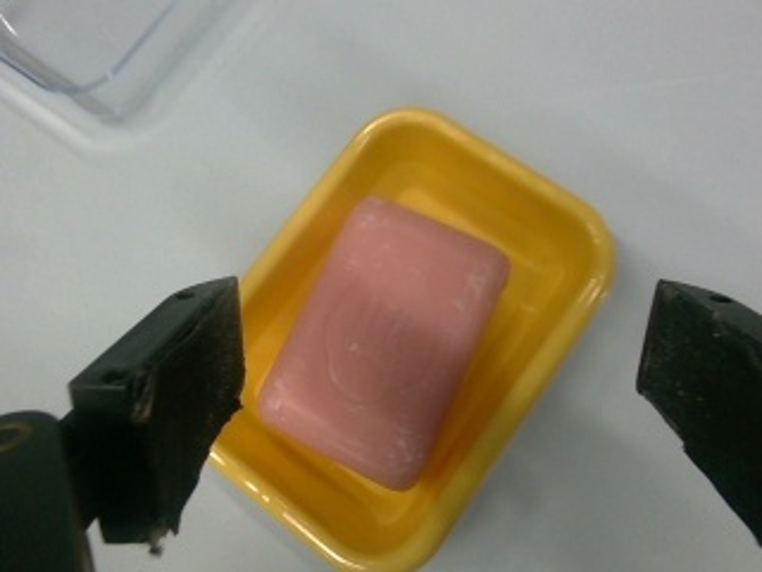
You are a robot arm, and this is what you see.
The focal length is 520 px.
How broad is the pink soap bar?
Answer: about 0.049 m
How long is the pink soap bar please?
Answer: about 0.073 m
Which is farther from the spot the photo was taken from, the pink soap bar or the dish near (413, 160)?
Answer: the dish
